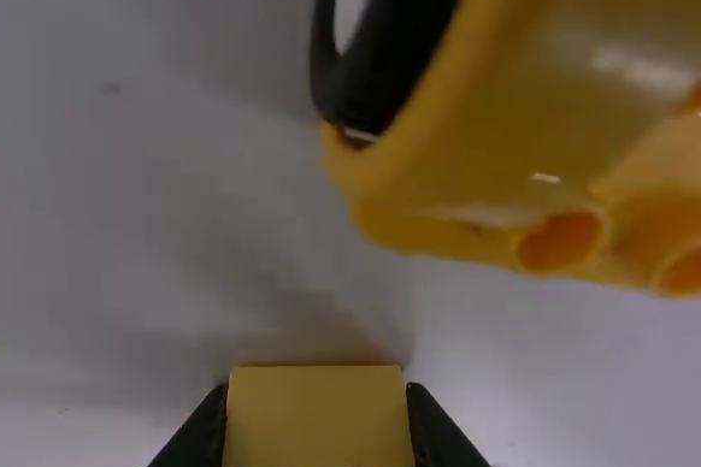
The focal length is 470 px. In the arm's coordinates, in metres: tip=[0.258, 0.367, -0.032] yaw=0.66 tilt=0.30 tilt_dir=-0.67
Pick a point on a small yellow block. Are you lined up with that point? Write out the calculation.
Small yellow block: at (316, 415)
Going straight down, the gripper lands at: (320, 412)
Gap right in the image ≈ -0.002 m
Gap up in the image ≈ 0.013 m
Image right, in the arm's axes = (cos(yaw), sin(yaw)) = (cos(0.66), sin(0.66)) = (0.790, 0.613)
Image up, in the arm's axes = (-sin(yaw), cos(yaw)) = (-0.613, 0.790)
Move = gap right · image right + gap up · image up = -0.002 · (0.790, 0.613) + 0.013 · (-0.613, 0.790) = (-0.010, 0.009) m
Goal = tip + move = (0.258, 0.367) + (-0.010, 0.009) = (0.248, 0.376) m
Length of the move = √((-0.010)² + 0.009²) = 0.013 m
Lined up (within 0.02 m)? 0.013 < 0.02, so yes
